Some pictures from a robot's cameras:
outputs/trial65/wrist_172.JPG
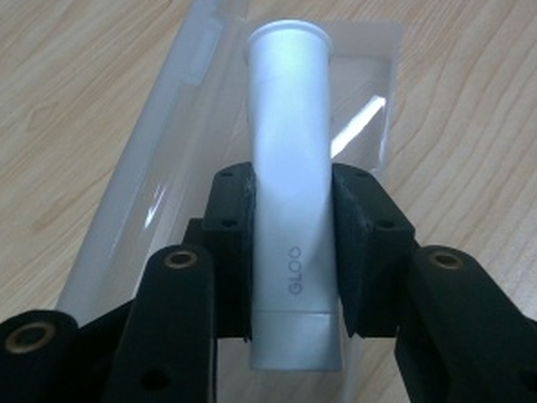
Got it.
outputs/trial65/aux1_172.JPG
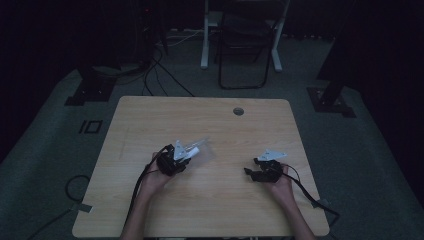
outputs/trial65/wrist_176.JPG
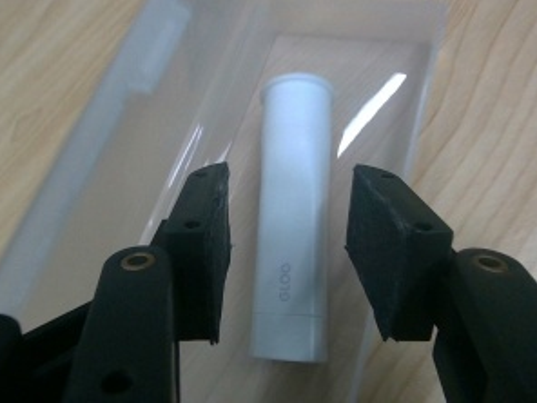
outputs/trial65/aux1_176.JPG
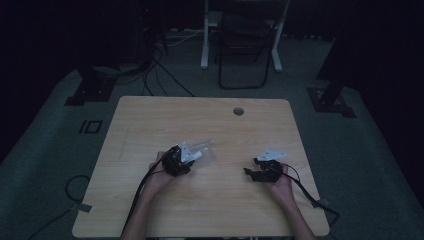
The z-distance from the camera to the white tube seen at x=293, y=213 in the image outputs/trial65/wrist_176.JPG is 11.3cm.
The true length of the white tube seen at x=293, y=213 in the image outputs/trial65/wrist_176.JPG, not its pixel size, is 9.7cm.
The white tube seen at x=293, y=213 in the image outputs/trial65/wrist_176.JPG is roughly 1.8cm across.
